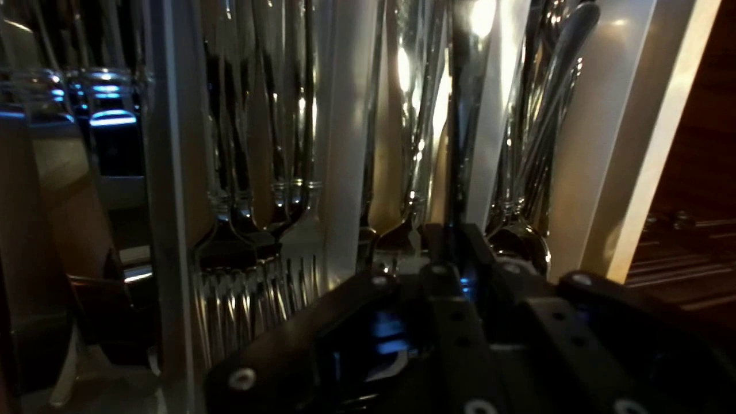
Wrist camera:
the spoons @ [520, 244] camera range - 244 mm
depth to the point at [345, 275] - 210 mm
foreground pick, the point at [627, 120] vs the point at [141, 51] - the point at [141, 51]
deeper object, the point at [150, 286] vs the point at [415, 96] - the point at [415, 96]
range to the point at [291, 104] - 183 mm
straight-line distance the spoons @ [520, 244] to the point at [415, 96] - 106 mm
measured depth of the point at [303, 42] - 178 mm
